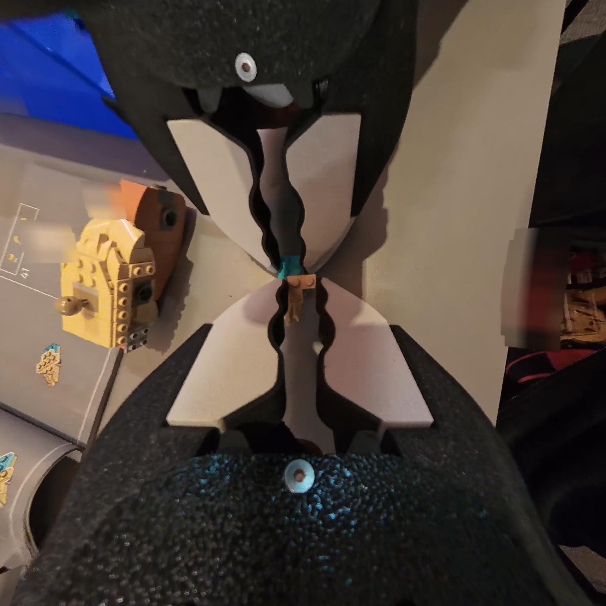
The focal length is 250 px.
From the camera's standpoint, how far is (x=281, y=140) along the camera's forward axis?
17.8cm

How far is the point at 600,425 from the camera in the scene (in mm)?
164

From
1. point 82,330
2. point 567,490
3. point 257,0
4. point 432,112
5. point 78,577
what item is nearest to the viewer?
point 78,577

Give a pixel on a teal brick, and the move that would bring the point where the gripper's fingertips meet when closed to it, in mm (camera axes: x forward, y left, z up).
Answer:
[289,266], offset (17, 8, 12)

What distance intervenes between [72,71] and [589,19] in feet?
4.615

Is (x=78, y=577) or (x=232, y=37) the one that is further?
(x=232, y=37)

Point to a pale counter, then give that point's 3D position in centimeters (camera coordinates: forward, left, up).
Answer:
[442, 229], at (16.3, -9.0, 4.7)

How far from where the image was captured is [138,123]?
8.9cm

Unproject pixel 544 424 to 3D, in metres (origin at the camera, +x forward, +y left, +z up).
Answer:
(0.200, -0.191, -0.096)

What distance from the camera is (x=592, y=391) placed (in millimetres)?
168

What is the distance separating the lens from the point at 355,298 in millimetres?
109

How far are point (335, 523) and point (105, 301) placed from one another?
148 millimetres

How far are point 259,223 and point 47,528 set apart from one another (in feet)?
0.900

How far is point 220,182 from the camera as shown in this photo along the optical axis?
106 mm

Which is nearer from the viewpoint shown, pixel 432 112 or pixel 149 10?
pixel 149 10

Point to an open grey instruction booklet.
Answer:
(59, 377)

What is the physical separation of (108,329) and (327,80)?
6.08 inches

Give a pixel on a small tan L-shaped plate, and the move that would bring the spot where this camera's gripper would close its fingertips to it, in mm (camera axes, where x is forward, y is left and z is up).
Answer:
(301, 282), offset (1, 0, 1)

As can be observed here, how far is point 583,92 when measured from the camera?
0.169 metres

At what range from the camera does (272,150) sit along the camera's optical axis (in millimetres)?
180

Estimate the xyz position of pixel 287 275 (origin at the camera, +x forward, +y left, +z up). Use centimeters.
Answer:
(15.9, 1.0, 1.7)
